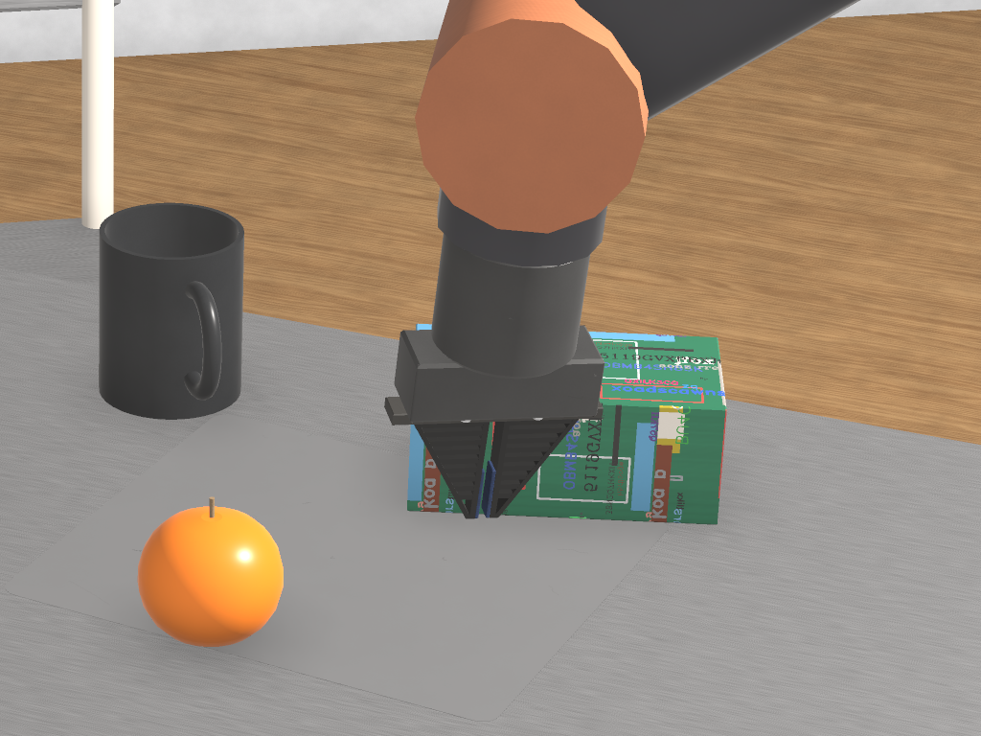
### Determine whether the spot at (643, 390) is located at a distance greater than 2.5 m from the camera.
no

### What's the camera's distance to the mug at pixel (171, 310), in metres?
approximately 1.94 m

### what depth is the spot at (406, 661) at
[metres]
approximately 1.74 m

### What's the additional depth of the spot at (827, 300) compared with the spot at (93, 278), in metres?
approximately 1.17 m

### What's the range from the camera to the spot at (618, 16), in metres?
approximately 1.52 m

